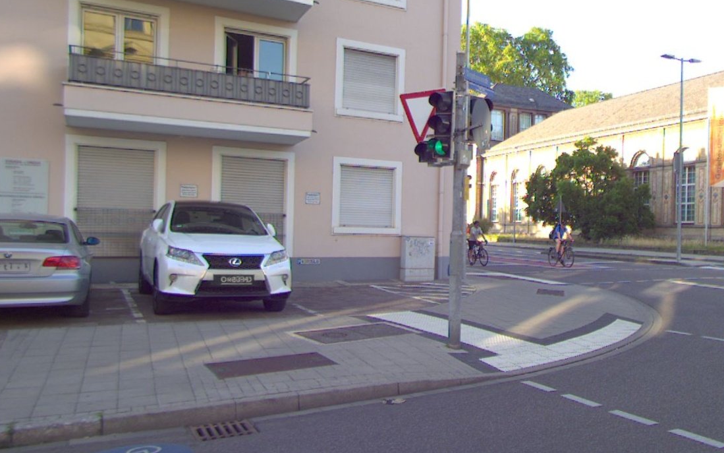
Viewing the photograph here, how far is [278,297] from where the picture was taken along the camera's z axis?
10350 mm

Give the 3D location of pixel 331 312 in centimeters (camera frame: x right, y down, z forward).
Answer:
(-44, 126, 1013)

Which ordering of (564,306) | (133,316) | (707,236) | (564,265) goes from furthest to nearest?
(707,236) → (564,265) → (564,306) → (133,316)

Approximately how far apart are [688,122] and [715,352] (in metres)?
44.5

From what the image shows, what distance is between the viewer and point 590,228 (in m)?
48.2

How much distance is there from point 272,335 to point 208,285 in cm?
153

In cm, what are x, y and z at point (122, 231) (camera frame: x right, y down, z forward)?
(-471, 9, 1394)

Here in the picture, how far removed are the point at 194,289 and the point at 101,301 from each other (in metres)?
2.41

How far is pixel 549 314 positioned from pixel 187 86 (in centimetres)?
799

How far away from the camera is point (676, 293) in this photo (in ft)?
46.5

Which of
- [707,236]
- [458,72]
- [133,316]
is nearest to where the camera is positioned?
[458,72]

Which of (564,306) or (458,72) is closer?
(458,72)

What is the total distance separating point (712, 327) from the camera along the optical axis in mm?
9421

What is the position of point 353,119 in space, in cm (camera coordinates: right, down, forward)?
(-17, -242, 1557)

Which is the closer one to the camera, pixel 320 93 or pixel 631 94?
pixel 320 93

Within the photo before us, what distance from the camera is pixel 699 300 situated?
505 inches

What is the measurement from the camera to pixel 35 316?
9374 millimetres

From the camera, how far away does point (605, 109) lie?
6051 centimetres

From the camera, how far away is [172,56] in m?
14.2

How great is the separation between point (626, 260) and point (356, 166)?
14.6 meters

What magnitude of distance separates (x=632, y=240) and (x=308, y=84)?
3572 cm

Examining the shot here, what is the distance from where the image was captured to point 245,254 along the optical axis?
9.75 m

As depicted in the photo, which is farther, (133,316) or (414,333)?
(133,316)
